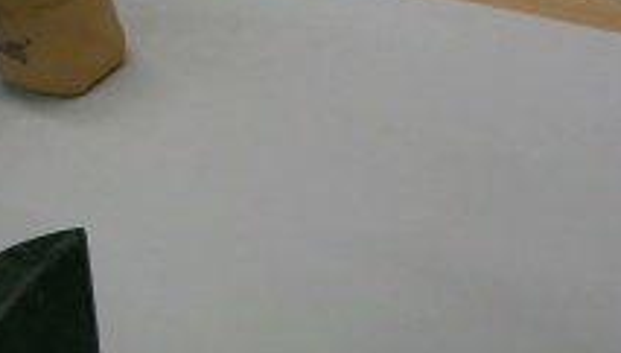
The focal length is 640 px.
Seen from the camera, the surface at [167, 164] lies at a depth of 32.6 cm.
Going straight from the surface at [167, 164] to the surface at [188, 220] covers 4.5 cm.
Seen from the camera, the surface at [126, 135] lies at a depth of 34.7 cm.
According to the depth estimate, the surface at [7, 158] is 34.0 cm from the camera.
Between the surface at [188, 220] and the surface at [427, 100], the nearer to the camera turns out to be the surface at [188, 220].
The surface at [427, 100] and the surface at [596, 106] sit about 8.9 cm from each other.
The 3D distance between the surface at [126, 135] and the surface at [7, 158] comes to 6.4 cm.
